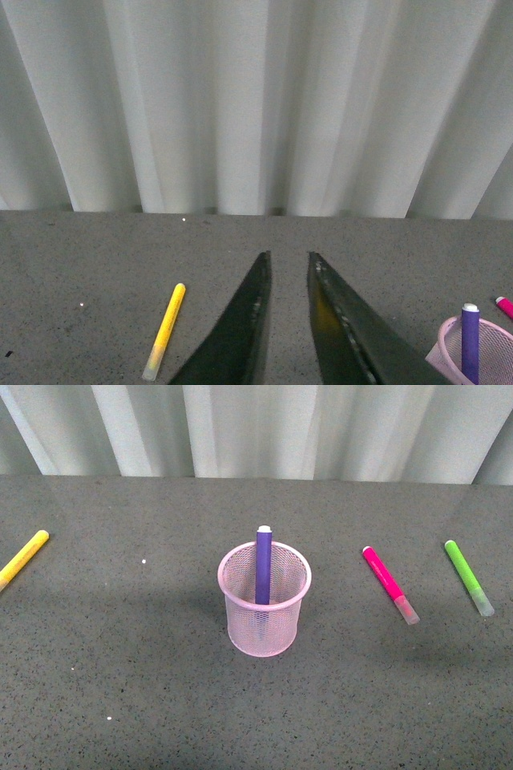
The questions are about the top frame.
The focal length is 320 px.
Q: Depth comparison between the cup at pixel x=497, y=353 and the spot at pixel x=145, y=162: which is farther?
A: the spot at pixel x=145, y=162
Q: Which has more distance from the camera: the spot at pixel x=267, y=288 or the spot at pixel x=75, y=69?
A: the spot at pixel x=75, y=69
Q: Distance of the spot at pixel x=488, y=36 from the lens? Roughly is fine.
A: 0.48 metres
Q: Is the spot at pixel x=339, y=76 more than 0.2 metres from where the picture was taken? Yes or no?
A: yes
Q: Can you tell how far the spot at pixel x=321, y=29 is from the camera? Roughly is fine.
A: 0.45 metres
Q: 1 metre — is the spot at pixel x=41, y=276 closer than that to the camera? Yes or no?
A: yes
